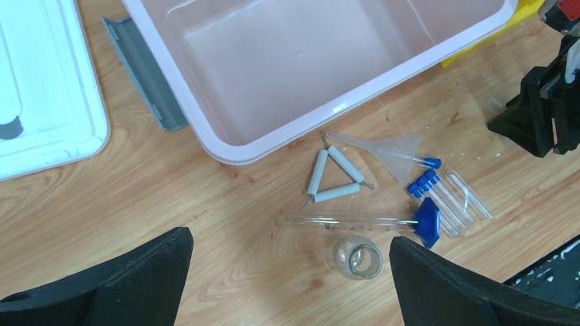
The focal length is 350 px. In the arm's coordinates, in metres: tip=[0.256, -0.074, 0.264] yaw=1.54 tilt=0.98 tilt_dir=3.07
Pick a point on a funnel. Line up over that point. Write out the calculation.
Funnel: pixel (394, 151)
Spot straight below the gripper: (278, 233)
Error right in the picture ≈ 0.128 m
Error up in the picture ≈ 0.097 m
Picture right, in the arm's axes = (cos(yaw), sin(yaw)) = (cos(1.54), sin(1.54)) = (0.031, 1.000)
Picture up, in the arm's axes = (-sin(yaw), cos(yaw)) = (-1.000, 0.031)
Move = error right * picture right + error up * picture up = 0.128 * (0.031, 1.000) + 0.097 * (-1.000, 0.031) = (-0.093, 0.131) m
New position = tip + move = (0.256, -0.074) + (-0.093, 0.131) = (0.163, 0.057) m
Distance to move = sqrt((-0.093)^2 + 0.131^2) = 0.161 m
Lined up before the move (within 0.02 m)? 0.161 >= 0.02, so no
